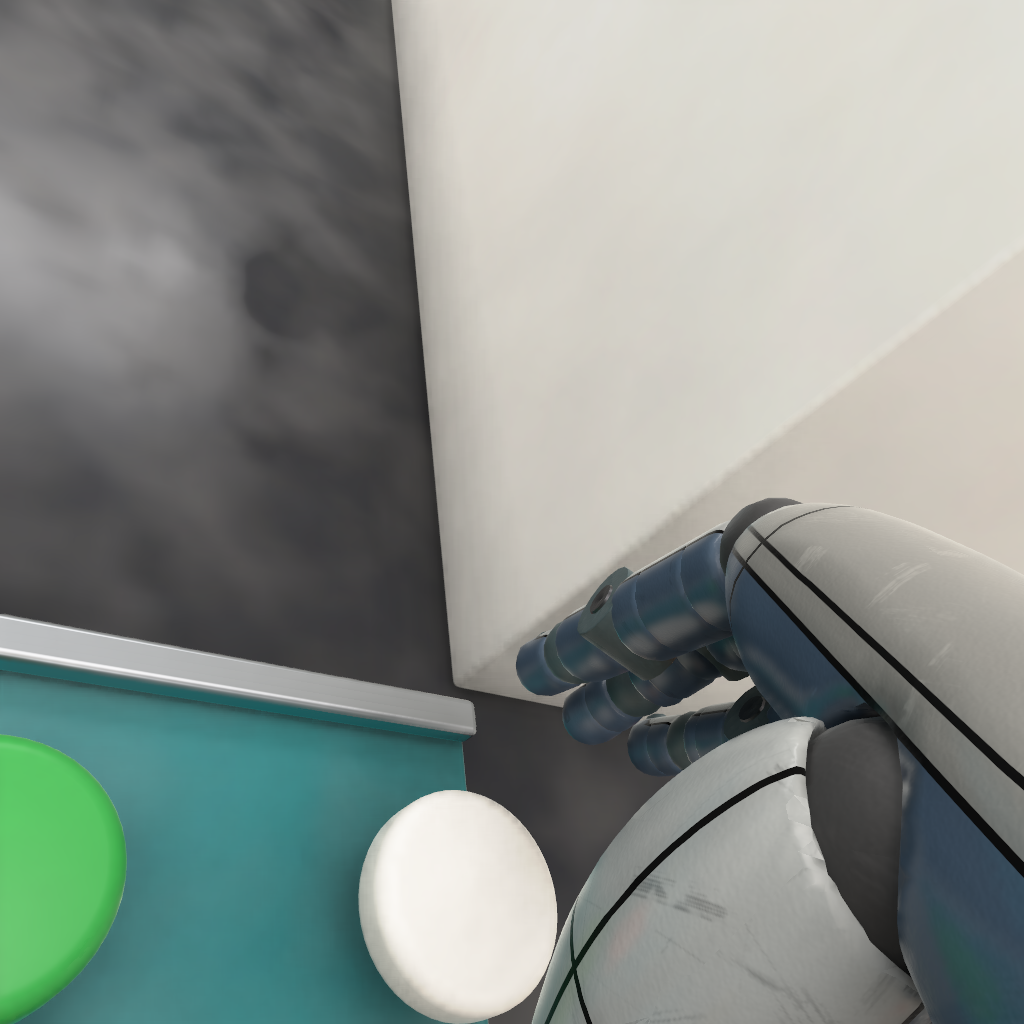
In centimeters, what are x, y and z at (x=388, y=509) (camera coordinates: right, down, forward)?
(-4.3, -0.1, 31.4)

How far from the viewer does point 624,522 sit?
238mm

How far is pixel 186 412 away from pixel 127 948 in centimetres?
16.8

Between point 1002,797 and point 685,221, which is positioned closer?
point 1002,797

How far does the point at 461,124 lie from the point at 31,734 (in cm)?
33.2

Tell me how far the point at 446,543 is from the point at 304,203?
176mm

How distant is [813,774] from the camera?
8.0 centimetres

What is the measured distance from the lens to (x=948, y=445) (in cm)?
21.3

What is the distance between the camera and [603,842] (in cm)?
28.8

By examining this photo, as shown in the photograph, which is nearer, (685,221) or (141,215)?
(685,221)

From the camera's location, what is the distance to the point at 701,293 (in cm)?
23.7

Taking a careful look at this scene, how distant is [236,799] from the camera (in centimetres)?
19.0

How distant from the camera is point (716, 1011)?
7.5 centimetres

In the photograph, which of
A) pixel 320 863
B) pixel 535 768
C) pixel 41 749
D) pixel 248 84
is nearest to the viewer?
pixel 41 749

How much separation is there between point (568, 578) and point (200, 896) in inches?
4.81

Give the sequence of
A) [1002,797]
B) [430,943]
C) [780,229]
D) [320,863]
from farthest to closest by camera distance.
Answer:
[780,229] → [320,863] → [430,943] → [1002,797]

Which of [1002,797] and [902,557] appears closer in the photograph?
[1002,797]

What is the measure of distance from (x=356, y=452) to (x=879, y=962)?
26.9 cm

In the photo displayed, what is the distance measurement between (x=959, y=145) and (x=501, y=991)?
192 mm

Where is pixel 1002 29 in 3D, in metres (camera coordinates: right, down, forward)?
(0.100, -0.098, 0.182)

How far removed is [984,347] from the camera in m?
0.187

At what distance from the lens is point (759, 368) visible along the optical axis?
0.212 meters

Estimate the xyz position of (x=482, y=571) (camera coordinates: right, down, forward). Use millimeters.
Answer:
(-10, 19, 290)
